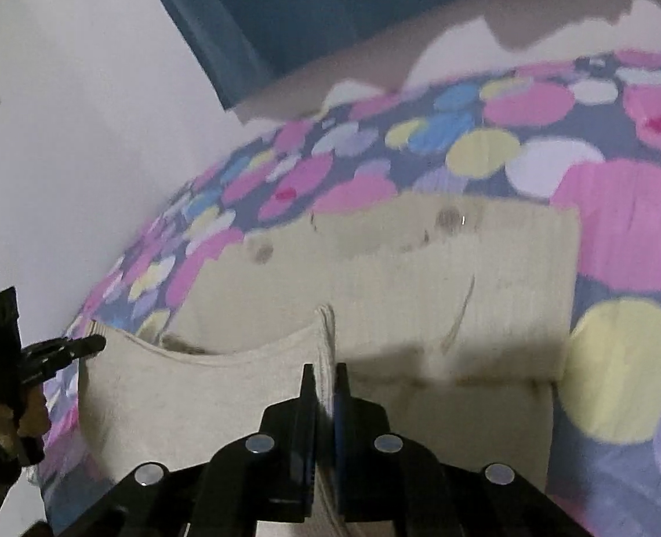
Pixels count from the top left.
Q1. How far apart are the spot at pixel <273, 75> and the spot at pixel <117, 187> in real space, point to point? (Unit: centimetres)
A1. It comes to 82.7 cm.

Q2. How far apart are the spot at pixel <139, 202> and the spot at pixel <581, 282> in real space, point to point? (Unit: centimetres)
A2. It comes to 137.1 cm.

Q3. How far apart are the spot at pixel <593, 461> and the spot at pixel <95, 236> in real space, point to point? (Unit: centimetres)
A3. It comes to 137.7 cm.

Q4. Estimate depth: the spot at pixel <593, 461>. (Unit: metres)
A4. About 0.130 m from the camera.

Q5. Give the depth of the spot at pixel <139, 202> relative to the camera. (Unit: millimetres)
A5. Approximately 1206 mm.

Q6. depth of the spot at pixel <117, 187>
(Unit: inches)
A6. Estimated at 45.0 in.

